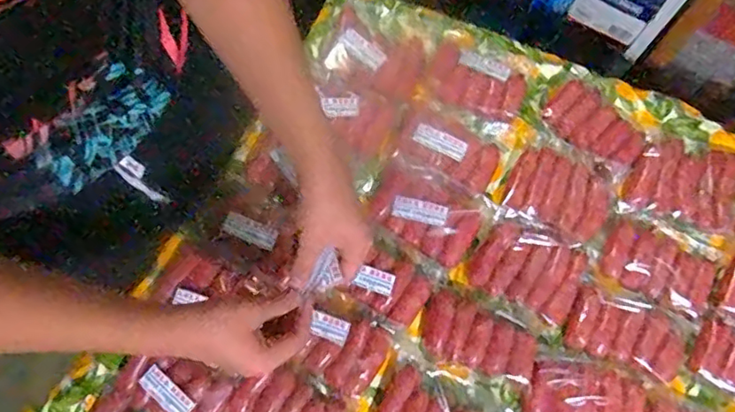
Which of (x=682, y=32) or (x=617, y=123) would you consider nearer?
(x=617, y=123)

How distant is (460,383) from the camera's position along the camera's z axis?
69.0cm

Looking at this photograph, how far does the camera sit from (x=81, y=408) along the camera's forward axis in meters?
0.69

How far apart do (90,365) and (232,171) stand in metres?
0.29

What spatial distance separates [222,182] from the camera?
0.76m

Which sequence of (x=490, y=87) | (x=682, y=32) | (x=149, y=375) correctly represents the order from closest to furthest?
(x=149, y=375) < (x=490, y=87) < (x=682, y=32)

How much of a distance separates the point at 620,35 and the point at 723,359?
19.25 inches

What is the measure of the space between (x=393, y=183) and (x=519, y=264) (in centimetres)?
18.6

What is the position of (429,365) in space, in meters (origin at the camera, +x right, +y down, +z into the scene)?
(0.074, 0.190, 0.691)

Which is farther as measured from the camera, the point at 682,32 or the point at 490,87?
the point at 682,32

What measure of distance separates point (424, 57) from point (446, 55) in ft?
0.10

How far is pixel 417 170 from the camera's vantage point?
0.74 m

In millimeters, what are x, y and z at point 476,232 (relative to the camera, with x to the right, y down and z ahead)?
(137, 34, 728)

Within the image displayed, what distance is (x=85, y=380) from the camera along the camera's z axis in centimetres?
70.0

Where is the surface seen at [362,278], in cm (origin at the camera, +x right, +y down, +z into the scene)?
(-0.6, 8.8, 70.6)

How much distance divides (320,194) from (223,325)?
0.15m

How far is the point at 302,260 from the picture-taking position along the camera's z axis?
1.890 ft

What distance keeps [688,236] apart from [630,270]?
0.09m

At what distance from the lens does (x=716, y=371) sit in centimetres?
68.3

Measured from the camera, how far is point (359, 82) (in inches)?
30.43

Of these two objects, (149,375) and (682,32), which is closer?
(149,375)

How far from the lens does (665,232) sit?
721 mm

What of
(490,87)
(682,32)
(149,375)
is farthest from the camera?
(682,32)
